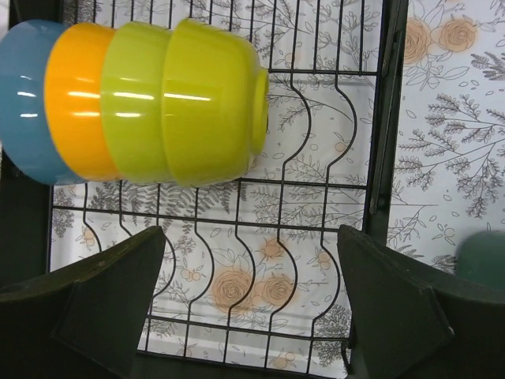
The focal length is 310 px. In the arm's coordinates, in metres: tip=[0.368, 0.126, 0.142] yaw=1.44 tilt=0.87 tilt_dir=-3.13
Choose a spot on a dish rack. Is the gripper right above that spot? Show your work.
Dish rack: pixel (263, 228)
Spot straight below the gripper: (274, 212)
Gap right in the picture ≈ -0.010 m
Gap up in the picture ≈ -0.014 m
Picture right, in the arm's axes = (cos(yaw), sin(yaw)) = (cos(1.44), sin(1.44)) = (0.130, 0.991)
Picture up, in the arm's axes = (-sin(yaw), cos(yaw)) = (-0.991, 0.130)
Move = gap right * picture right + gap up * picture up = -0.010 * (0.130, 0.991) + (-0.014) * (-0.991, 0.130) = (0.013, -0.012) m
Target = tip + move = (0.368, 0.126) + (0.013, -0.012) = (0.381, 0.114) m
Length of the move = sqrt(0.013^2 + (-0.012)^2) = 0.018 m
Lined up (within 0.02 m)? 0.018 < 0.02, so yes
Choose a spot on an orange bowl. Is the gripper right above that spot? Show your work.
Orange bowl: pixel (77, 54)
Spot straight below the gripper: (274, 212)
Gap right in the picture ≈ -0.105 m
Gap up in the picture ≈ 0.098 m
Picture right, in the arm's axes = (cos(yaw), sin(yaw)) = (cos(1.44), sin(1.44)) = (0.130, 0.991)
Picture up, in the arm's axes = (-sin(yaw), cos(yaw)) = (-0.991, 0.130)
Move = gap right * picture right + gap up * picture up = -0.105 * (0.130, 0.991) + 0.098 * (-0.991, 0.130) = (-0.111, -0.091) m
Target = tip + move = (0.368, 0.126) + (-0.111, -0.091) = (0.257, 0.035) m
Length of the move = sqrt((-0.111)^2 + (-0.091)^2) = 0.144 m
Lined up (within 0.02 m)? 0.144 >= 0.02, so no
